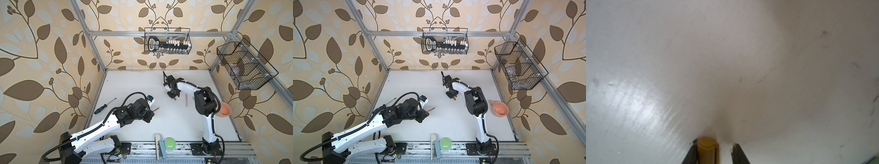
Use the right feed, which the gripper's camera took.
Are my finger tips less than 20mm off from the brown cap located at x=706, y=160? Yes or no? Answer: yes
